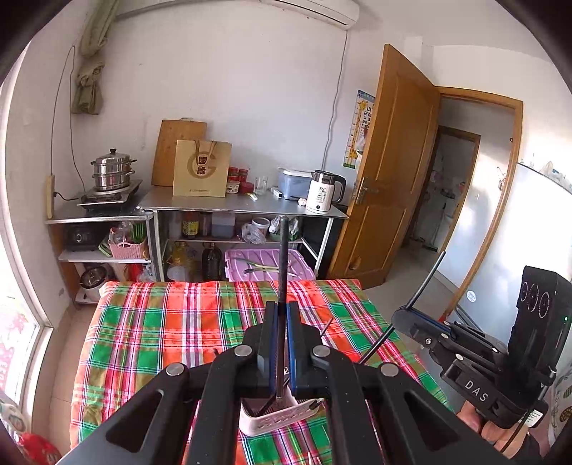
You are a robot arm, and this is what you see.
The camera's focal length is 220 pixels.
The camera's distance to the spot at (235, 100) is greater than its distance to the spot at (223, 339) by 29 inches.
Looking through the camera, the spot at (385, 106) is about 40 inches away.
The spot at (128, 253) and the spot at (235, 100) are 44 inches apart.
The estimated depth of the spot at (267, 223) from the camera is 61 inches.
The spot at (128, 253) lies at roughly 38 inches from the camera.
